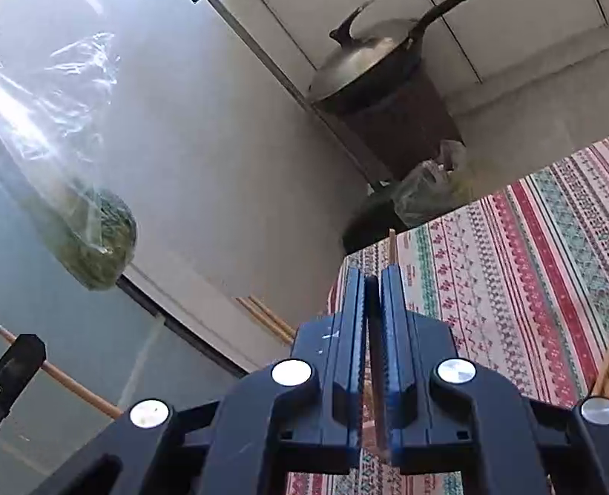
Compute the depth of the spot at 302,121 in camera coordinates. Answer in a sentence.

That's 45.5 in.

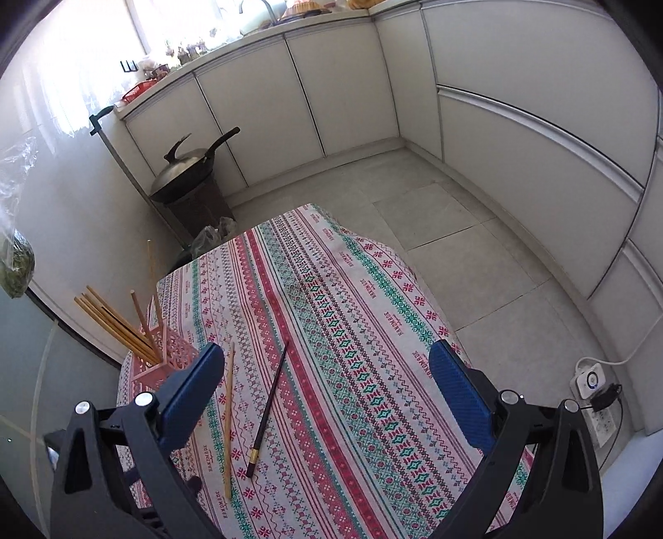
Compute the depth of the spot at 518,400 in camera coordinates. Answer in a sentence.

That's 2.3 in.

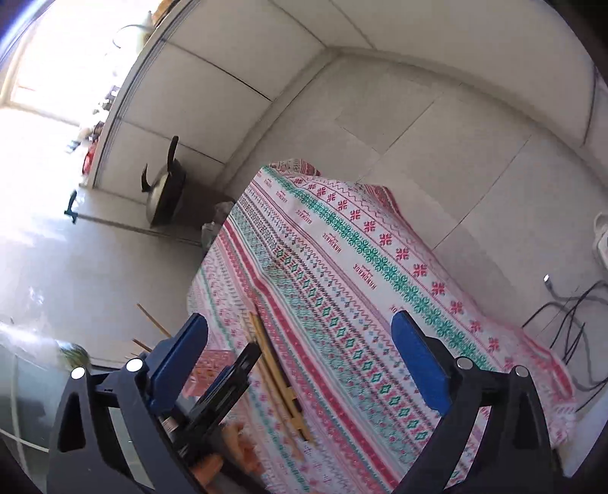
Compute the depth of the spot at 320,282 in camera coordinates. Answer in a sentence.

That's 12.4 in.

